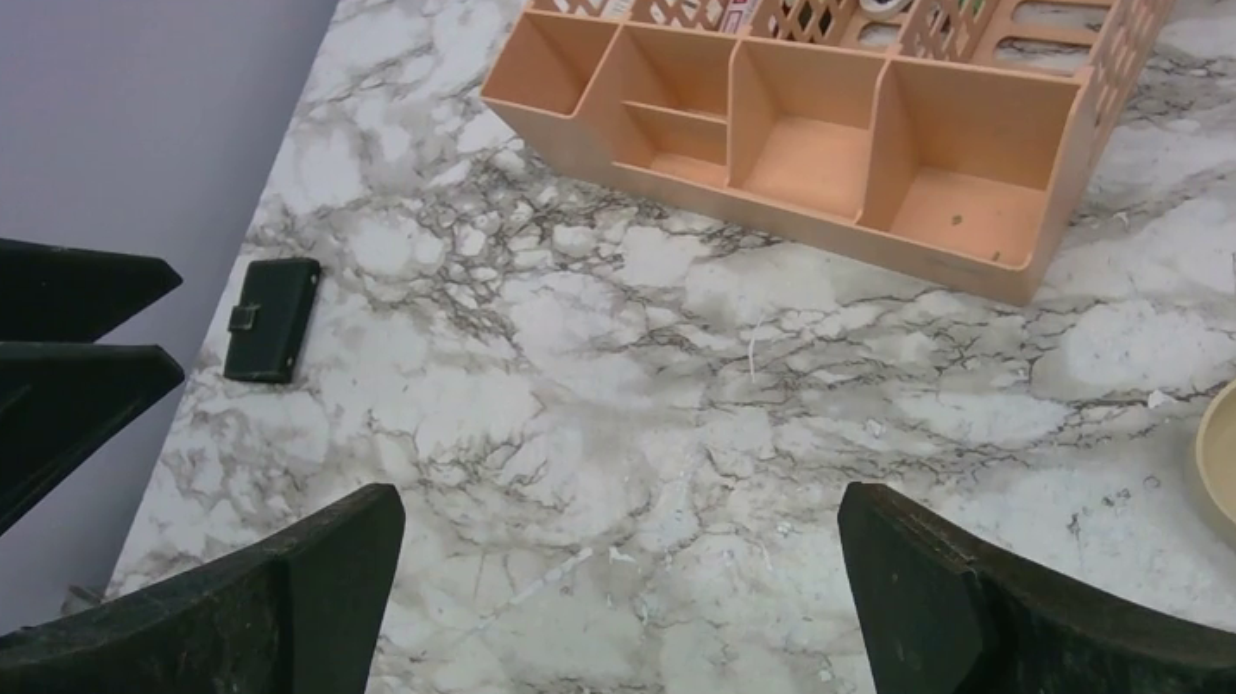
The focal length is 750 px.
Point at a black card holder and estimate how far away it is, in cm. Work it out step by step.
Position in the image: (277, 294)
Edge pixels: (253, 381), (283, 260)
Size in pixels = sqrt((283 - 253)^2 + (381 - 260)^2) = 125 px
Actual size: about 10.4 cm
Depth = focal length * actual size / size in pixels = 750 * 10.4 / 125 = 62.4 cm
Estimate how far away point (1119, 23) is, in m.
0.309
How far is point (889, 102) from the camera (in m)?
0.346
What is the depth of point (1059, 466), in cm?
33.6
